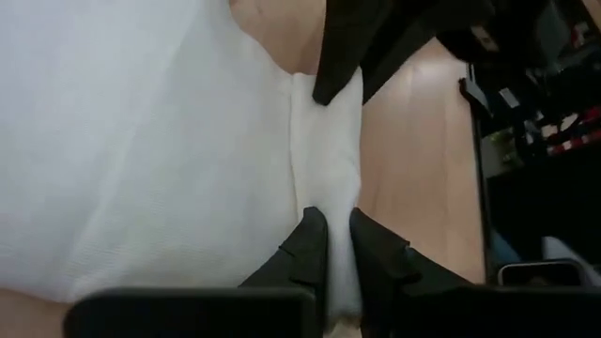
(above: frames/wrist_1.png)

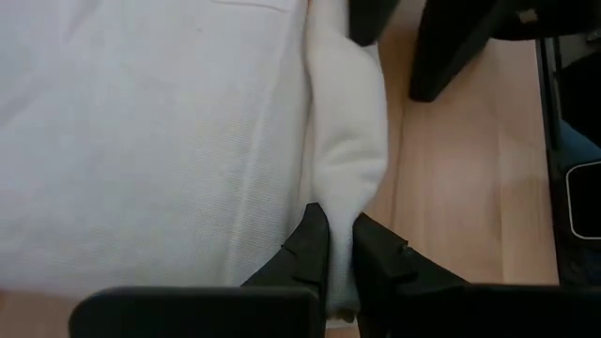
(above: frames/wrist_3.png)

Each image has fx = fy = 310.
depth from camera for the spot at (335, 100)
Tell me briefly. Somewhere near 0.103 metres.
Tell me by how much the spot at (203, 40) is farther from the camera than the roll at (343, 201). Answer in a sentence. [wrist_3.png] The gap is 0.026 metres.
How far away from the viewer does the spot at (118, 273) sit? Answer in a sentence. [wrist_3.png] It's 0.098 metres away.
